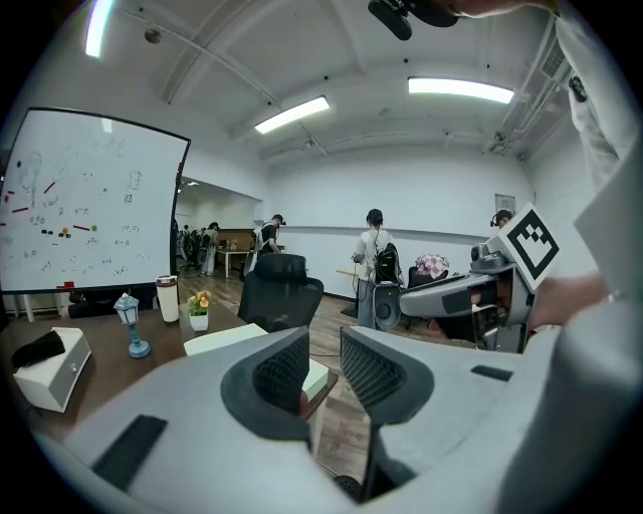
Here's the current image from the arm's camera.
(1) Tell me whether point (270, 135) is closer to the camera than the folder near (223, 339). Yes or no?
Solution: no
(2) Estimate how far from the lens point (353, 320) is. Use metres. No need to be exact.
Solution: 2.03
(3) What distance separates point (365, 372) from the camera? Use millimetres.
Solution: 74
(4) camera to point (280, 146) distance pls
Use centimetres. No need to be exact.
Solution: 299
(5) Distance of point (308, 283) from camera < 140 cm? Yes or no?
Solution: yes
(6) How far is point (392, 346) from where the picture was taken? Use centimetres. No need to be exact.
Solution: 7
